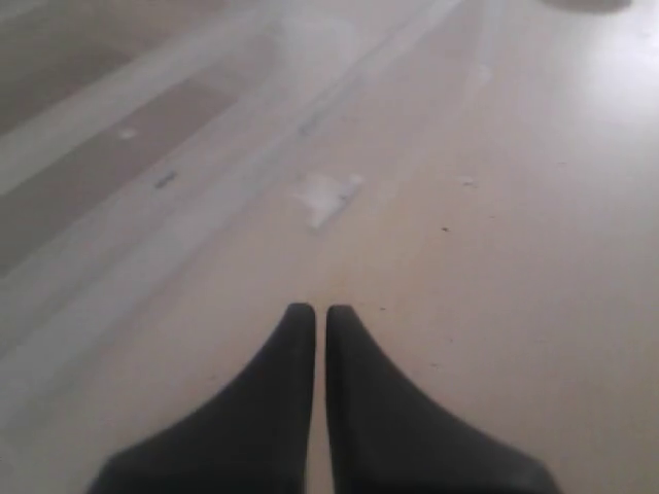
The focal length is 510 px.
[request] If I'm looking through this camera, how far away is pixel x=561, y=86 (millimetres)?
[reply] Estimated at 376 millimetres.
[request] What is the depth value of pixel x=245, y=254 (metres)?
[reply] Roughly 0.288 metres from the viewpoint.
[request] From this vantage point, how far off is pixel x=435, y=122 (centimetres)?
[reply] It's about 35.8 centimetres away.
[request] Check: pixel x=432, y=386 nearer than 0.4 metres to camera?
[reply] Yes.
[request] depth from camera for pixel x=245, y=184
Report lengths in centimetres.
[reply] About 32.6 centimetres from the camera.
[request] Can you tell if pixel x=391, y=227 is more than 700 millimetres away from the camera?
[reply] No.
